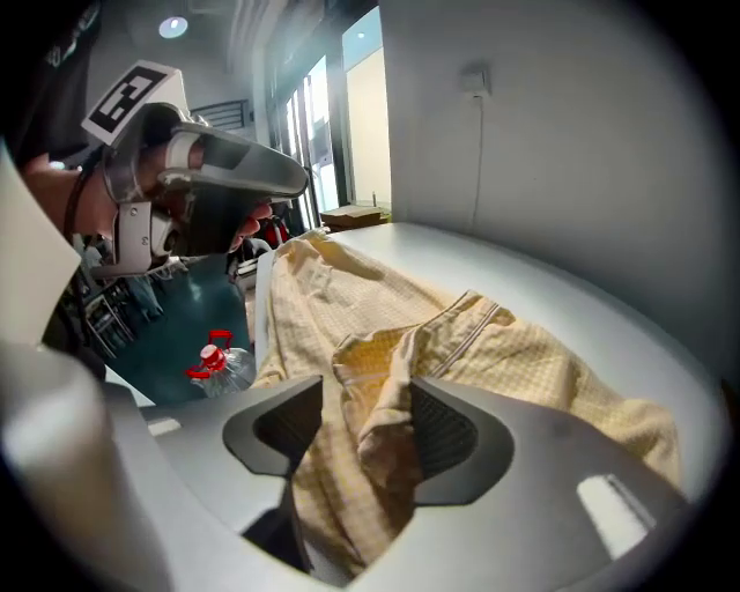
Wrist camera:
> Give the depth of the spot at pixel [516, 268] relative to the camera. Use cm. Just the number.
31.4
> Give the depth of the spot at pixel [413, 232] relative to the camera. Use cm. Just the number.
57.0
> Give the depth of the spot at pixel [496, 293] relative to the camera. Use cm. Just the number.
24.8
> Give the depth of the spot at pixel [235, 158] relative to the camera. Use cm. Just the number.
7.8
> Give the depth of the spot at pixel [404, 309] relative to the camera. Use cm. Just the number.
22.7
